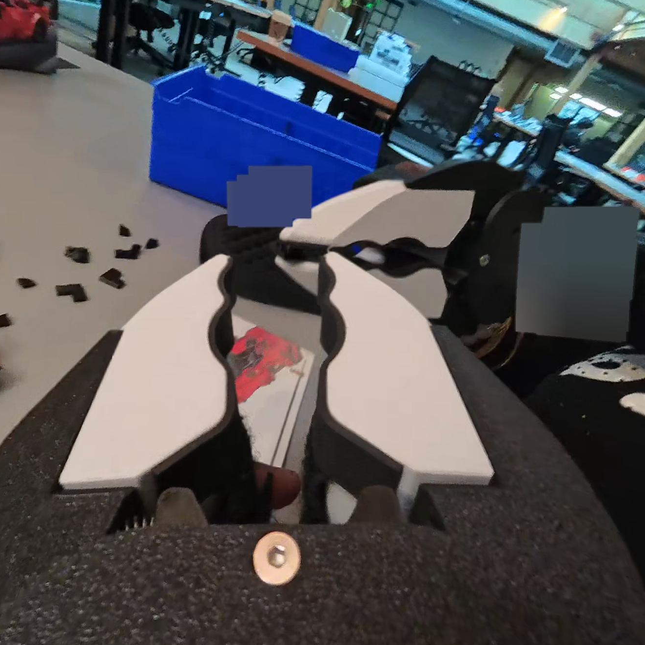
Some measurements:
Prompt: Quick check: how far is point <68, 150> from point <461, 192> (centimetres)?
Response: around 41.6 centimeters

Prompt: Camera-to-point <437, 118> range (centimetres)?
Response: around 235.8 centimeters

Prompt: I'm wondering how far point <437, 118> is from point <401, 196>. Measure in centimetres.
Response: around 258.1 centimeters

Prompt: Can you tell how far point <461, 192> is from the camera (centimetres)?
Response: around 18.1 centimeters

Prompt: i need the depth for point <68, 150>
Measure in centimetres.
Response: around 38.3 centimeters

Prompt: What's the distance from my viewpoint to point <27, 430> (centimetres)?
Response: around 6.7 centimeters

